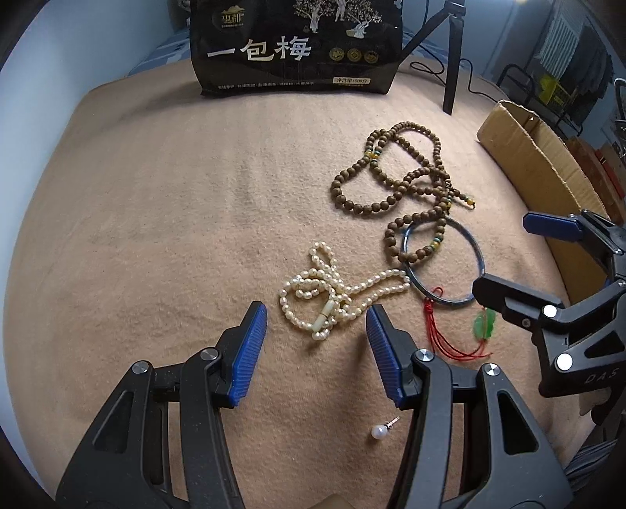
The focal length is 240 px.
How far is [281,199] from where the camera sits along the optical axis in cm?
16.3

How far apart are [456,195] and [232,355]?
199mm

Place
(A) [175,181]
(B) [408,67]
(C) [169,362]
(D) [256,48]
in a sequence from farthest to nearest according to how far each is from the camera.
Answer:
(B) [408,67] > (D) [256,48] > (A) [175,181] > (C) [169,362]

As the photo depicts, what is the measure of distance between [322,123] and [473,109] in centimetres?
30.0

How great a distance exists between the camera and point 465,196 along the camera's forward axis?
0.17 m

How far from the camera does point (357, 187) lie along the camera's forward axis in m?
0.17

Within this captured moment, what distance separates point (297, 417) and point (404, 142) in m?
0.23

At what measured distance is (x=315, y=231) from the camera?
0.15 m

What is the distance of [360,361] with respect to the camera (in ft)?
0.39

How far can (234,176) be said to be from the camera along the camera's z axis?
169 mm

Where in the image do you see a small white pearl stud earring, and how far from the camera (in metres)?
(379, 433), 0.098 metres

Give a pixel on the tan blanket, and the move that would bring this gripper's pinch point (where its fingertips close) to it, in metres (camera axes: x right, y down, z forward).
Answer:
[156, 220], offset (-0.113, -0.054, 0.016)

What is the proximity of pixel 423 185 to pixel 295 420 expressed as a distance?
0.631ft

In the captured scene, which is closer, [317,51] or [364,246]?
[364,246]

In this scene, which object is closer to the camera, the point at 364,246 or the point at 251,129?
the point at 364,246

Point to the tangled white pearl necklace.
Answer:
(333, 293)

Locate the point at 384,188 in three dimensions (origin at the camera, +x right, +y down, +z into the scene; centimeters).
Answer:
(5.4, -4.4, 17.6)

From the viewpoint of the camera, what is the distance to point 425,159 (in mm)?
194

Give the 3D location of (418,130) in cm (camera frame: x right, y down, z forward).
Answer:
(11.4, -12.5, 22.2)

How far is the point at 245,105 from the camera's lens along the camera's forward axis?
0.22 meters
